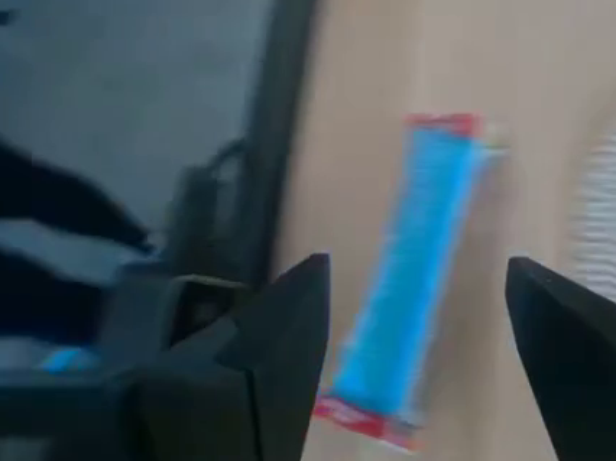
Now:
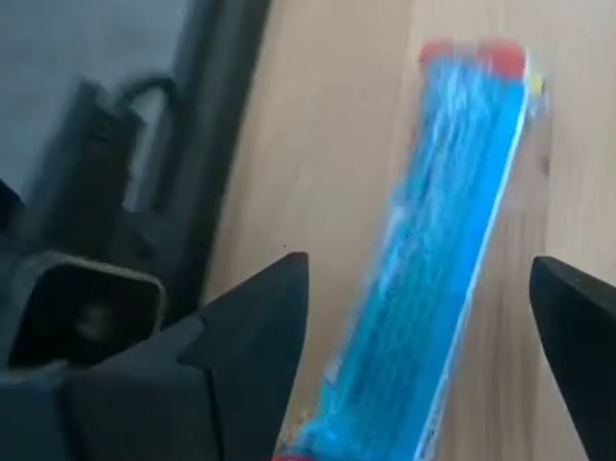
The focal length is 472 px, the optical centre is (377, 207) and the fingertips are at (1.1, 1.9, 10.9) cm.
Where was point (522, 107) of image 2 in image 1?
[479, 162]
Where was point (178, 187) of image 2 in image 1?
[250, 217]
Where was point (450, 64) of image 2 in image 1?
[430, 131]
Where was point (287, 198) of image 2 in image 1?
[321, 217]
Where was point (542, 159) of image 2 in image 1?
[497, 196]
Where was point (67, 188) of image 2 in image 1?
[185, 235]
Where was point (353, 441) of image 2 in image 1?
[363, 386]
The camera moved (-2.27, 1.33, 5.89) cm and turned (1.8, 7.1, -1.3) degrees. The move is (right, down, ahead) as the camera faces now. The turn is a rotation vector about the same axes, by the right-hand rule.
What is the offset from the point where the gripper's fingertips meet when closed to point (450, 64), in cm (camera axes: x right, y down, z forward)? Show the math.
Match in image 1: (430, 131)
Lens distortion: small
Corrected for the turn = (430, 131) rotated by (-1.8, -7.1, 1.3) degrees = (373, 147)
Shift in y = 147 − 64 = 83 px
Pixels from centre = 147 − 207 = -60 px
Depth = (focal length × move down − pixels from centre × move ahead) / shift = (472 × 1.33 − (-60) × 5.89) / 83 = (627.76 − (-353.4)) / 83 = 981.16 / 83 = 11.8 cm
Right of the camera = (x − centre x) × depth / focal length = (450 − 377) × 11.8 / 472 = 1.8 cm
Down from the camera = (y − centre y) × depth / focal length = (64 − 207) × 11.8 / 472 = -3.6 cm
Offset = (right, down, depth) − fingertips = (1.8, -3.6, 11.8) − (1.1, 1.9, 10.9) = (0.7, -5.5, 0.9) cm
Between the fingers? no
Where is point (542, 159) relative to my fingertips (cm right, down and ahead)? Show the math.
Match in image 1: (497, 196)
Lens distortion: small
Corrected for the turn = (497, 196) rotated by (-1.8, -7.1, 1.3) degrees = (436, 213)
Shift in x = 436 − 542 = -106 px
Pixels from centre = 436 − 377 = 59 px
Depth = (focal length × move right − pixels from centre × move ahead) / shift = (472 × (-2.27) − 59 × 5.89) / (-106) = (-1071.44 − 347.51) / (-106) = -1418.95 / (-106) = 13.4 cm
Right of the camera = (x − centre x) × depth / focal length = (542 − 377) × 13.4 / 472 = 4.7 cm
Down from the camera = (y − centre y) × depth / focal length = (159 − 207) × 13.4 / 472 = -1.4 cm
Offset = (right, down, depth) − fingertips = (4.7, -1.4, 13.4) − (1.1, 1.9, 10.9) = (3.6, -3.3, 2.5) cm
Between the fingers? no
